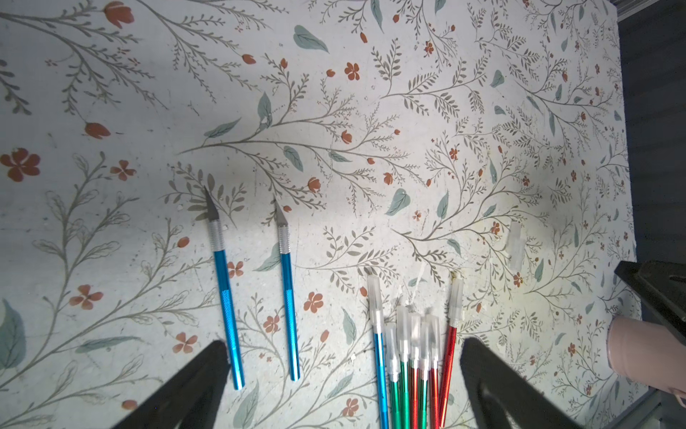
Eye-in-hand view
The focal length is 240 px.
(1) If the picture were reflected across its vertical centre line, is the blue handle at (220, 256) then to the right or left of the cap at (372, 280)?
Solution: Right.
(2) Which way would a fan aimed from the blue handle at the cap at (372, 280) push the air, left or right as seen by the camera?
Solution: Right.
